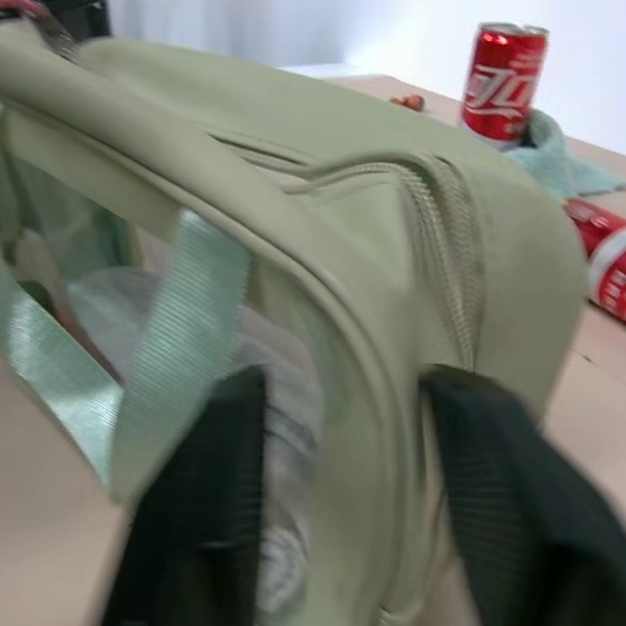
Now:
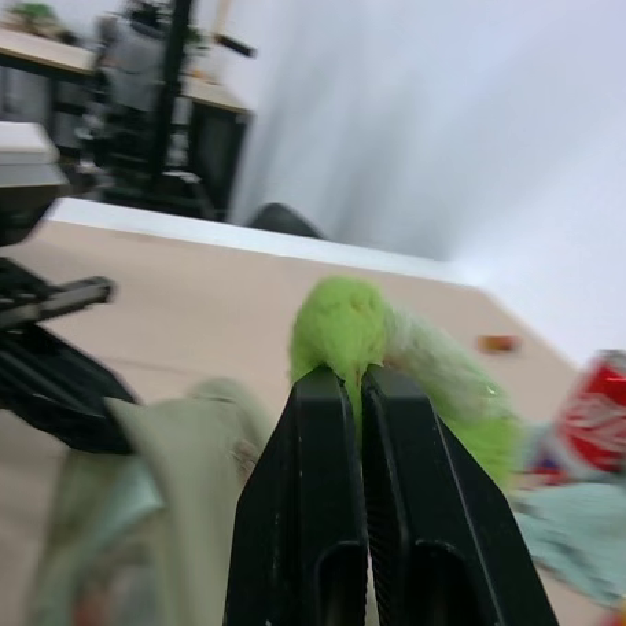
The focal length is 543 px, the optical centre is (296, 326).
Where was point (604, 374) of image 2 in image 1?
[483, 38]
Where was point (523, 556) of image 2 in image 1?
on the gripper
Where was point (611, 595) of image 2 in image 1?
hidden
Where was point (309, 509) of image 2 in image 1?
on the gripper
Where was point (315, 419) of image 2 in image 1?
on the gripper
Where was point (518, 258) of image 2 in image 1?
[407, 26]
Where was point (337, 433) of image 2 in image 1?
on the gripper
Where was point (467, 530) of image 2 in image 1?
on the gripper
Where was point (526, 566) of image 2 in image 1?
on the gripper
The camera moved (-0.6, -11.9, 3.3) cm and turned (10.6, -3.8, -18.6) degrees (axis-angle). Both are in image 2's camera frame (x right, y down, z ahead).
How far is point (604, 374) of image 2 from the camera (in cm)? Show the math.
Same point in image 1: (483, 38)
Lens distortion: small
Without the rotation = (483, 38) rotated by (-10.6, 3.8, 18.6) degrees = (574, 224)
Shift in y = 224 - 374 = -150 px
Pixels from centre = 224 - 326 = -102 px
Depth = (focal length * move down - pixels from centre * move ahead) / shift = (543 * (-11.9) - (-102) * 3.3) / (-150) = (-6461.7 - (-336.6)) / (-150) = -6125.1 / (-150) = 40.8 cm
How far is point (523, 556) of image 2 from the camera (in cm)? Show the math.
Same point in image 1: it moves with the camera, so can't triangulate
Depth by eye ~ 6.1 cm
